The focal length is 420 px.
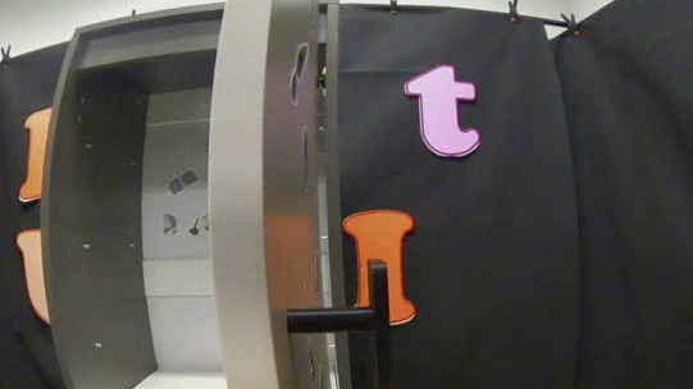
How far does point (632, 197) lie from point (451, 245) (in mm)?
469

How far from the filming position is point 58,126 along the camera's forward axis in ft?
1.467

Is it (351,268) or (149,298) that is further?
(351,268)

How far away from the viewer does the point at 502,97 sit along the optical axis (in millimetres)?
1043

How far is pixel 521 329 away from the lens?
918mm

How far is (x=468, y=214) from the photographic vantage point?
97.9cm

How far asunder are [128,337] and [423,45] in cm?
103.8

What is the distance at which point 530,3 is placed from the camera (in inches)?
54.02

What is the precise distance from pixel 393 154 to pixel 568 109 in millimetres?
519

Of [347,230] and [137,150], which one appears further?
[347,230]

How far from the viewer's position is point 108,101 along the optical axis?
58.7 centimetres

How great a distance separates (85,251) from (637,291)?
43.37 inches

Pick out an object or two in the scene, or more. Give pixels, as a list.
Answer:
- open door (261, 175)

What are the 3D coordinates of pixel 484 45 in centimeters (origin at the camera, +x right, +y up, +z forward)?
(37.2, 49.7, 107.9)

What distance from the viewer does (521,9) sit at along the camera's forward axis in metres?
1.172

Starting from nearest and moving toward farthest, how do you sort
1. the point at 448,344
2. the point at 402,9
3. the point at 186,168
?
the point at 186,168, the point at 448,344, the point at 402,9

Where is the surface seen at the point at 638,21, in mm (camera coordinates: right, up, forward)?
(709, 546, 794)

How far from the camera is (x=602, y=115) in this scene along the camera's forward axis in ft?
3.060
